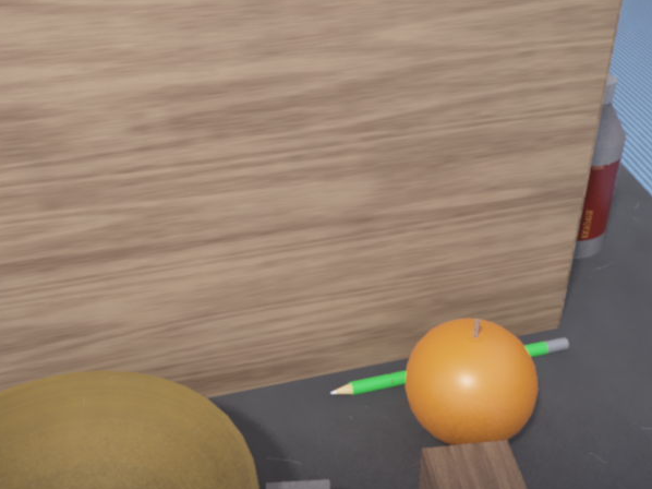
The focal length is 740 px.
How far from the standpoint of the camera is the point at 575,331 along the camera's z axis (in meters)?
0.465

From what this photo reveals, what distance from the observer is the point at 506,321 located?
45.3 centimetres

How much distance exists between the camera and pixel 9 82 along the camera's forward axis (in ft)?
0.996

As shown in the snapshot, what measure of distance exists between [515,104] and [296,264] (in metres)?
0.138

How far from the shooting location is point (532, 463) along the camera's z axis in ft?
1.244

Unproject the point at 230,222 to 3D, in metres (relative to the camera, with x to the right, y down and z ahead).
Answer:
(-0.047, -0.011, 0.365)

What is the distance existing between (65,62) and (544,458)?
0.971 feet

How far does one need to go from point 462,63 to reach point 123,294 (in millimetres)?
200

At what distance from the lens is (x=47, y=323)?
0.369 metres

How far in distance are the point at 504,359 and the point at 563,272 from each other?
107mm

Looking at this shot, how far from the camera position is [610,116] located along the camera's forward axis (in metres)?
0.486

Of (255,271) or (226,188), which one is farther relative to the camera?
(255,271)

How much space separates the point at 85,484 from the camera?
0.359m

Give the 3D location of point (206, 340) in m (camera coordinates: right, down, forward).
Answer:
(-0.064, 0.051, 0.400)

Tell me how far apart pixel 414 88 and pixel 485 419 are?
16.0 cm

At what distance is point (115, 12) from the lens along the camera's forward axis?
0.984 ft

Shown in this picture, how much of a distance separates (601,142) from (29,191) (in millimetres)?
349

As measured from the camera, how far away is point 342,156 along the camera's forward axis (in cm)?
36.3

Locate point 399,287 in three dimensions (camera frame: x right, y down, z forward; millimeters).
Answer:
(41, 24, 416)
